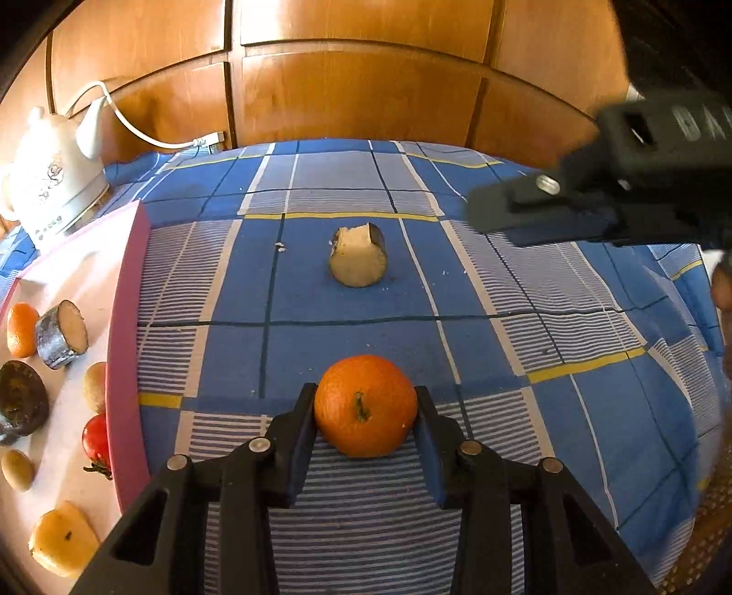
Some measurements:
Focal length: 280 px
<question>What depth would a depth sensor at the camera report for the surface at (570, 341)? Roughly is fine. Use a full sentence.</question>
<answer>Seen from the camera, the surface at (570, 341) lies at a depth of 157 mm.</answer>
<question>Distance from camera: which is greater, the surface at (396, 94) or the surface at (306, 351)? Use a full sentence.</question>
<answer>Of the surface at (396, 94) and the surface at (306, 351), the one farther from the camera is the surface at (396, 94).</answer>
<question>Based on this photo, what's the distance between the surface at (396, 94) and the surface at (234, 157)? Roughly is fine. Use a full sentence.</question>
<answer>The surface at (396, 94) and the surface at (234, 157) sit about 255 mm from each other.</answer>
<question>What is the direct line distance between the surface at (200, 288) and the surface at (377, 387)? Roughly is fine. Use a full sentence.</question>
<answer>The 3D distance between the surface at (200, 288) and the surface at (377, 387) comes to 131 mm.</answer>
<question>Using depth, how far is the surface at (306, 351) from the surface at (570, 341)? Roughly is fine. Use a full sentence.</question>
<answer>A string stretched from the surface at (306, 351) to the surface at (570, 341) would measure 173 mm.</answer>
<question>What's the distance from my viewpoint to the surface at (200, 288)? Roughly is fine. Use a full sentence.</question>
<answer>In camera coordinates, the surface at (200, 288) has a depth of 156 mm.</answer>
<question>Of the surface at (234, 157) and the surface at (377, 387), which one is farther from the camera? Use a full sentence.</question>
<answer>Looking at the surface at (377, 387) and the surface at (234, 157), the one further back is the surface at (234, 157).</answer>
